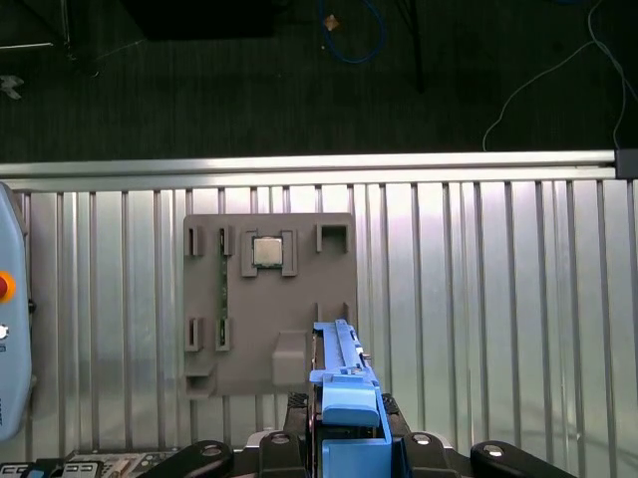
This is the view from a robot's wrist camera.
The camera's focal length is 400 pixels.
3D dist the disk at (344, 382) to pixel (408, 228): 37.5 cm
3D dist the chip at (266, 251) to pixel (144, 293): 16.1 cm
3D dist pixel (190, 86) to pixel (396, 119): 69.6 cm
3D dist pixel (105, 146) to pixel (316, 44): 78.5 cm
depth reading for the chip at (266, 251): 46.0 cm
